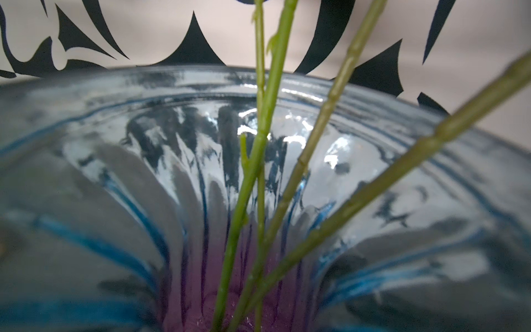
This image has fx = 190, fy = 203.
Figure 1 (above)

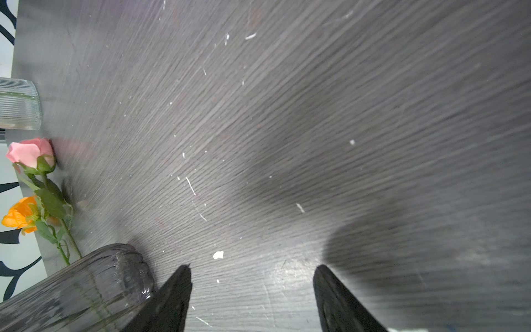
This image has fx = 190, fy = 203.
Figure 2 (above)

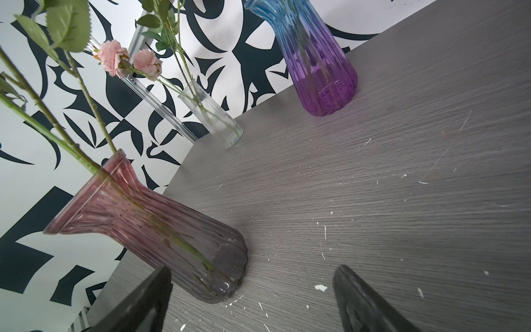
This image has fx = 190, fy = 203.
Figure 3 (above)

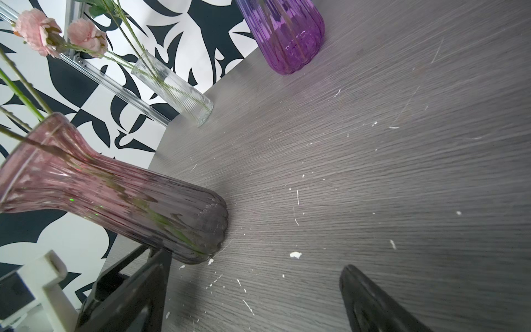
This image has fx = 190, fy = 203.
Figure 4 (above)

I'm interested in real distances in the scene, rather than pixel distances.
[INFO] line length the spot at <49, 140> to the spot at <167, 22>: 21.4 inches
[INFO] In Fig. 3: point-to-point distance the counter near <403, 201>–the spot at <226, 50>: 24.6 inches
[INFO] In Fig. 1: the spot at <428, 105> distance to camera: 8.7 inches
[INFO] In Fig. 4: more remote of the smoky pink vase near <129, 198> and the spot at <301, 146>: the spot at <301, 146>
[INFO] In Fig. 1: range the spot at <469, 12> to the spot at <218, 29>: 10.4 inches
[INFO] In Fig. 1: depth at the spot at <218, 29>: 9.7 inches
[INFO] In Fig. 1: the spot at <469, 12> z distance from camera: 7.0 inches
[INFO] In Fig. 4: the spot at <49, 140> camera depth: 7.0 inches
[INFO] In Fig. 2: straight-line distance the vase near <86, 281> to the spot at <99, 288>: 0.5 inches
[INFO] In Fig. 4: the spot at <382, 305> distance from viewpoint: 2.6 inches
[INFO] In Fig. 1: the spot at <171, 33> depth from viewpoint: 10.6 inches
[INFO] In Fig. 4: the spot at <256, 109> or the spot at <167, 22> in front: the spot at <256, 109>
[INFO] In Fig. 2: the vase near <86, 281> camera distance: 7.0 inches
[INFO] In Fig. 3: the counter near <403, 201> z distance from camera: 7.5 inches
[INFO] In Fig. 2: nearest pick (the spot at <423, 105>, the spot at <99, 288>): the spot at <423, 105>
